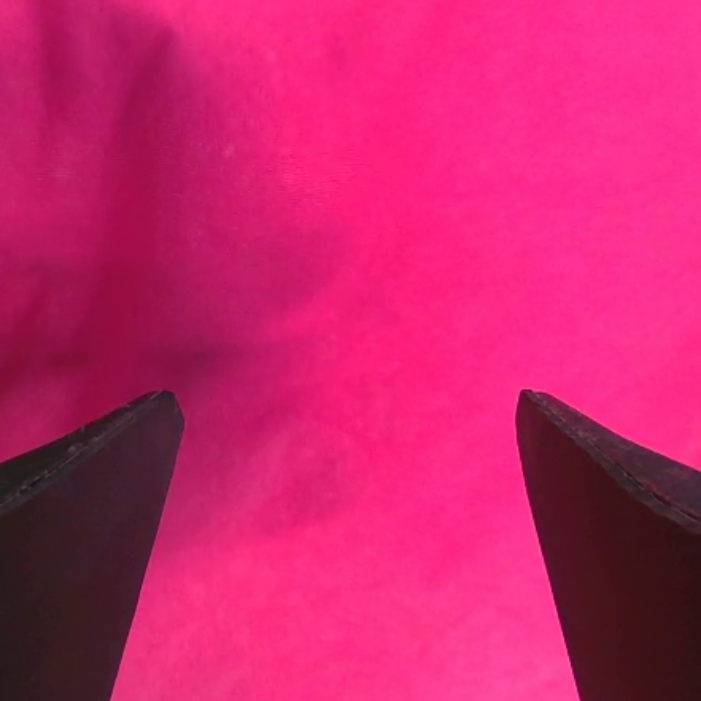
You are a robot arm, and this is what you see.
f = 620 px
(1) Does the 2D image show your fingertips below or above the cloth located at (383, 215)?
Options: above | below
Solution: below
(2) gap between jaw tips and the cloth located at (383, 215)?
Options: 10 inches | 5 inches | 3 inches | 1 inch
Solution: 3 inches
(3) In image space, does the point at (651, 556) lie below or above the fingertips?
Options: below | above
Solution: below
